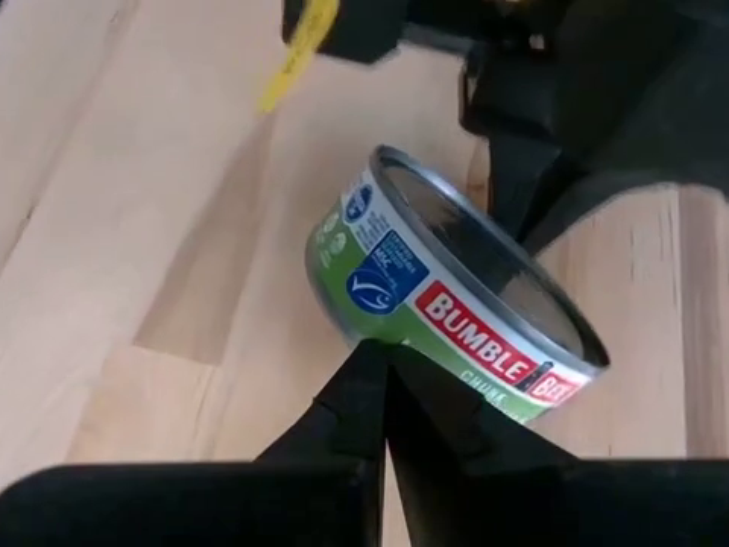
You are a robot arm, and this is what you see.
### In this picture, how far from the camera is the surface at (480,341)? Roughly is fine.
The camera is 4 inches from the surface at (480,341).

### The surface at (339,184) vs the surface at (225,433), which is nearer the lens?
The surface at (225,433), I think.

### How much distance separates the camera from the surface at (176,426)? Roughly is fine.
Estimated at 6 inches.

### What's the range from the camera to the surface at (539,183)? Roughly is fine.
Somewhere near 6 inches.

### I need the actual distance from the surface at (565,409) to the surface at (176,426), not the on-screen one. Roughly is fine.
roughly 6 inches

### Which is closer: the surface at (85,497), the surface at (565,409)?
Looks like the surface at (85,497).

